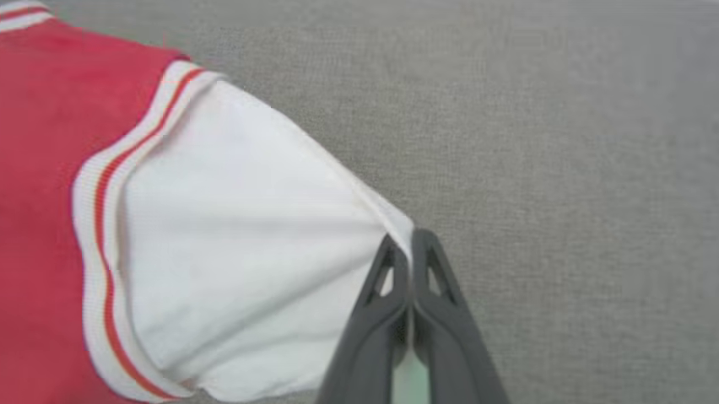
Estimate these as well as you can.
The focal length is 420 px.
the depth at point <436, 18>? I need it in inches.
11.6
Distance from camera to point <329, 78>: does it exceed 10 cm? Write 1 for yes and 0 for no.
1
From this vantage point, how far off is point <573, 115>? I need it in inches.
9.8
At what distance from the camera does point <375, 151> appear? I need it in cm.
24.7
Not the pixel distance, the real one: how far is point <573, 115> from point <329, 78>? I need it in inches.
6.2
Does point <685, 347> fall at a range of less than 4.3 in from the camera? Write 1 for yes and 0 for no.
0
